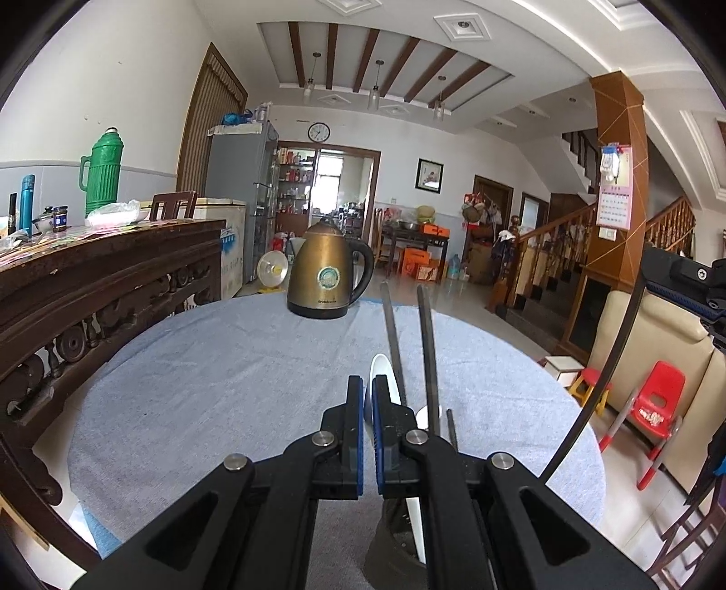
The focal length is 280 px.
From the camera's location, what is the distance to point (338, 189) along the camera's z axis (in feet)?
14.786

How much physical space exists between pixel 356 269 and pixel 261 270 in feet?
6.615

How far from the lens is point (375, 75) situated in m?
2.597

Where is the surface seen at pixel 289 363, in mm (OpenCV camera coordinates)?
(-119, 86, 442)

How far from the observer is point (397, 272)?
446.6 centimetres

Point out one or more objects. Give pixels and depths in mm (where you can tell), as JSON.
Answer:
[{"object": "round table", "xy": [218, 390], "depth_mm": 342}, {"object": "rounded brass-coloured kettle", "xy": [327, 282], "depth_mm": 622}, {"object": "smooth white spoon", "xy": [379, 371]}]

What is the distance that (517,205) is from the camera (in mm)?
4714

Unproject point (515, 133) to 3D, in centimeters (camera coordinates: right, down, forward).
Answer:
(275.3, -319.2, 367.8)

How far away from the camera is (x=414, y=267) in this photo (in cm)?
431.4

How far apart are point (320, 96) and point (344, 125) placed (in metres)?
0.722

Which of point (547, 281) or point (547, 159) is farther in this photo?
point (547, 159)

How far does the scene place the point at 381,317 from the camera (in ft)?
2.308

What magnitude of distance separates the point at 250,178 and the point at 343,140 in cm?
229.4

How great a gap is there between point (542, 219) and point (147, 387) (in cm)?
659.5

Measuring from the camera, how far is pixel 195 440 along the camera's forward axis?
248 millimetres

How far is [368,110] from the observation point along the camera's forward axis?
12.257 feet

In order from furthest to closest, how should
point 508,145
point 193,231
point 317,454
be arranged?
point 508,145 > point 193,231 > point 317,454

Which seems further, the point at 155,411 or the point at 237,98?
the point at 237,98
